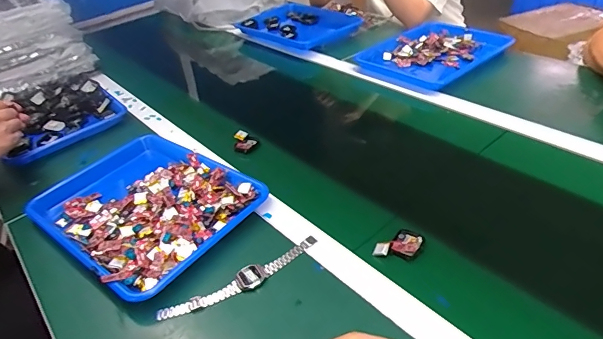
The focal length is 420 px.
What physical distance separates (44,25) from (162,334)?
869mm

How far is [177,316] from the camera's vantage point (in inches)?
19.78

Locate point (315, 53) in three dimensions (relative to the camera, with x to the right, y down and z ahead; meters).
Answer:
(0.036, -0.284, 1.040)

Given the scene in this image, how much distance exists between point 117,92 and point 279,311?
0.742m

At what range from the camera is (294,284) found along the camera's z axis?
0.523 meters

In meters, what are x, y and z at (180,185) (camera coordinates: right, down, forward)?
(-0.198, 0.026, 0.695)

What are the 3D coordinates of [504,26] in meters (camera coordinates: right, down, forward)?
(1.041, -0.733, 2.173)

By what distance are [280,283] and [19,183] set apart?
58.1cm

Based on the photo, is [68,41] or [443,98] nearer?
[443,98]

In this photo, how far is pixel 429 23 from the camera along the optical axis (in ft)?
3.560

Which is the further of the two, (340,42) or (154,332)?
(340,42)

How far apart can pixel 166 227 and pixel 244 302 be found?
168 mm

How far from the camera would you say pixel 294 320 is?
1.603 feet

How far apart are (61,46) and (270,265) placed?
826 millimetres

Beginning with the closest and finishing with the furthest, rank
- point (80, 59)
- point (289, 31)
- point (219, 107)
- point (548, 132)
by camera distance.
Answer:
point (548, 132) < point (80, 59) < point (289, 31) < point (219, 107)

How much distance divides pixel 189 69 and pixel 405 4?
0.874 metres

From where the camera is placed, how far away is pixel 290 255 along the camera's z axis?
55.6cm

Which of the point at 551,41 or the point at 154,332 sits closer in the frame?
the point at 154,332

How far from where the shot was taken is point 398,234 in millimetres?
560

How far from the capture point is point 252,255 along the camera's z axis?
564 mm

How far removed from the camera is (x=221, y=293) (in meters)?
0.523

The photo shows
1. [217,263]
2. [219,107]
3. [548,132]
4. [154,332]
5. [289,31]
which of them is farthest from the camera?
[219,107]

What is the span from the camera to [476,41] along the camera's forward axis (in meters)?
0.986
